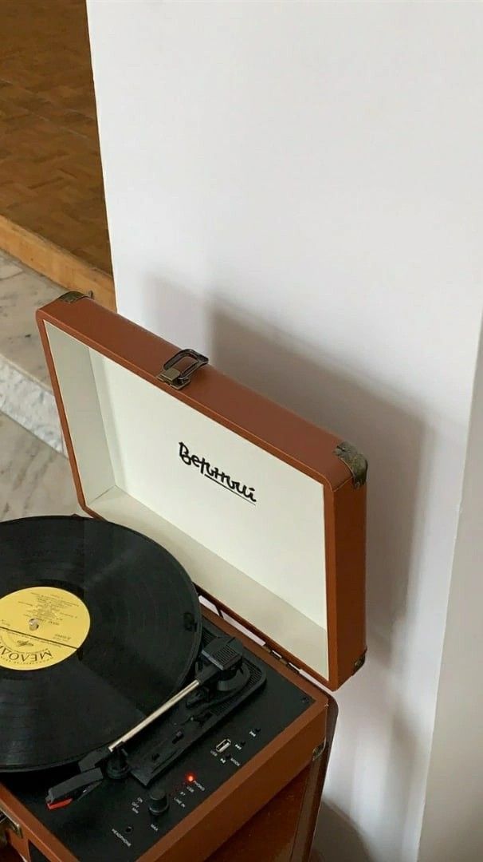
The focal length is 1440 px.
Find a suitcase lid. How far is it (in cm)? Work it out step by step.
Position in the image: (216, 482)
Edge pixels: (41, 310), (364, 634)
Apparent size = sqrt((364 - 41)^2 + (634 - 310)^2) = 457 px
Actual size: about 39.0 cm
Distance from the camera = focal length * actual size / apparent size = 1440 * 39.0 / 457 = 122.9 cm
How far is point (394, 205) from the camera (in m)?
1.068
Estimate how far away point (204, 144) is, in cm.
118.9
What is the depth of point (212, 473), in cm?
124.1
